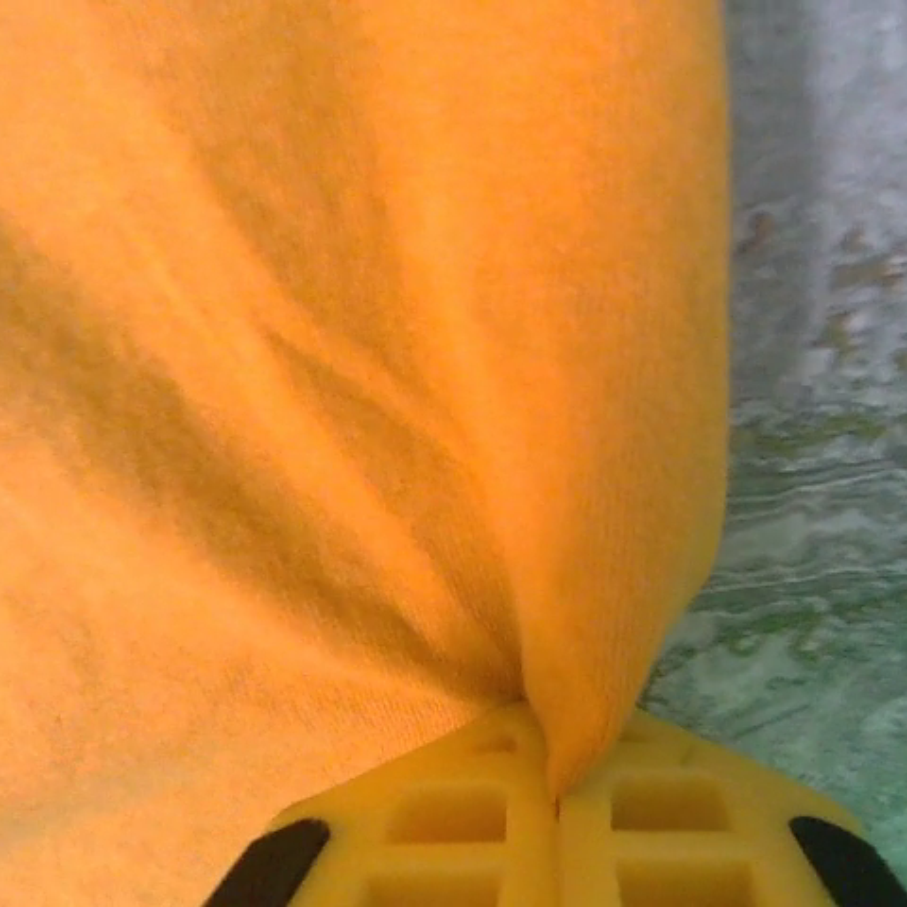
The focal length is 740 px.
Query: Where does the orange cloth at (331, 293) sit relative to the end effector, in its frame, along all three axes?
Result: 20 millimetres to the left; 57 millimetres up; 4 millimetres back
